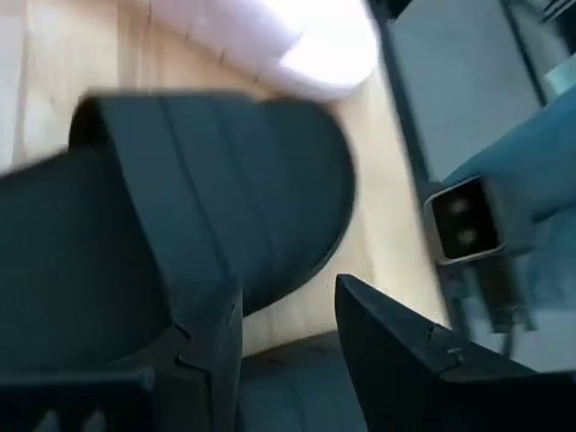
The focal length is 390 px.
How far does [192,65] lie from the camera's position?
0.757ft

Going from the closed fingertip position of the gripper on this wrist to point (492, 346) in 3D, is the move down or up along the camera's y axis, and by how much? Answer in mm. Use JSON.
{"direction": "down", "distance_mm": 55}

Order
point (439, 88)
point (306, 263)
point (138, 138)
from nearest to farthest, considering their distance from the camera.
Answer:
point (138, 138)
point (306, 263)
point (439, 88)

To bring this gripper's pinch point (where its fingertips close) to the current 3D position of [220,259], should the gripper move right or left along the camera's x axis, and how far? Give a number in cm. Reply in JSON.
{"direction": "left", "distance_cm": 2.5}

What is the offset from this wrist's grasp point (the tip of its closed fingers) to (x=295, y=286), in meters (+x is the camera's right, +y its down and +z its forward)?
(0.003, 0.012, 0.069)

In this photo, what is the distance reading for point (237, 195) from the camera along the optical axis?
0.151 metres

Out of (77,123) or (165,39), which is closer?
(77,123)

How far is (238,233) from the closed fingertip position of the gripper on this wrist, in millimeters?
43

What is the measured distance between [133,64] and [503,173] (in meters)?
0.215

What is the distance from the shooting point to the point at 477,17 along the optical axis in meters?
2.048

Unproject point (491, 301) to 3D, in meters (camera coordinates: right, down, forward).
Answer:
(0.115, 0.049, 0.230)

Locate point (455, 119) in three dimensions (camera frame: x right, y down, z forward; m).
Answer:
(0.696, -0.405, 1.694)

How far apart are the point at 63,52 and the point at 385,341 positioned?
0.219 m

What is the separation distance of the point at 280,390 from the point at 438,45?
2021mm

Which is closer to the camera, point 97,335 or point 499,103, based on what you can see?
point 97,335

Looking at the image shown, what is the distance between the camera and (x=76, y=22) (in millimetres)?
209

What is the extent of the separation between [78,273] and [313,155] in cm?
12.0

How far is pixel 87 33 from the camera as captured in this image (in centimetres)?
21.0

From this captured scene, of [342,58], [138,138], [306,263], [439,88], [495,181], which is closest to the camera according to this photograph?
[138,138]

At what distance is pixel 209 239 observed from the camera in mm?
138

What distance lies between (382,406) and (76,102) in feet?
0.651

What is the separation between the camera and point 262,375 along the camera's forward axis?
135 millimetres

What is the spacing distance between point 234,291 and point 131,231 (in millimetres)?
83

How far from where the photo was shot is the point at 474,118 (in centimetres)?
174.3

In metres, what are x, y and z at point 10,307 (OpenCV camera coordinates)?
(-0.099, 0.033, 0.129)

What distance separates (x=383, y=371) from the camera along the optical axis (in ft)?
0.258

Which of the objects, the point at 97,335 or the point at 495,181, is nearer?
the point at 97,335
